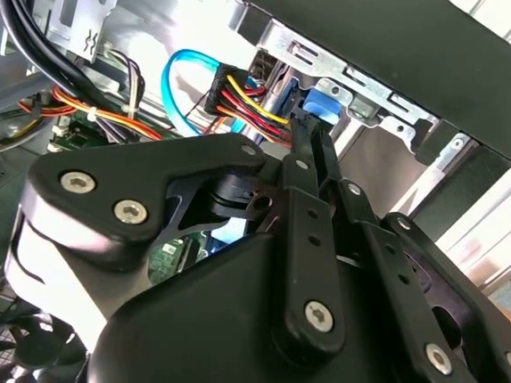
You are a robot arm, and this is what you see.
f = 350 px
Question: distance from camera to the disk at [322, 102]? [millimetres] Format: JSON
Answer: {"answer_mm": 156}

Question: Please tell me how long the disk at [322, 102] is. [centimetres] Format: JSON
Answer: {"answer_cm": 1.7}

